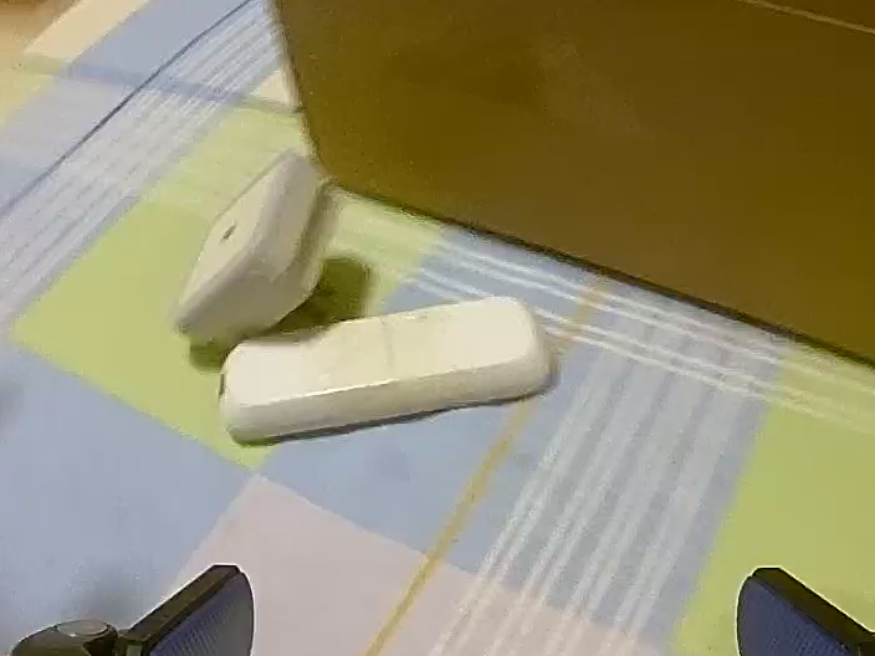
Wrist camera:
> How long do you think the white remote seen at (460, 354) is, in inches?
4.4 inches.
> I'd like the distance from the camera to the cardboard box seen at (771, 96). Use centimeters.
25.0 centimeters.
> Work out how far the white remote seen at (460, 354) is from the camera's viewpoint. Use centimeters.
31.0 centimeters.
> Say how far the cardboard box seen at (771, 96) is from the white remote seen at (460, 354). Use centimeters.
13.1 centimeters.
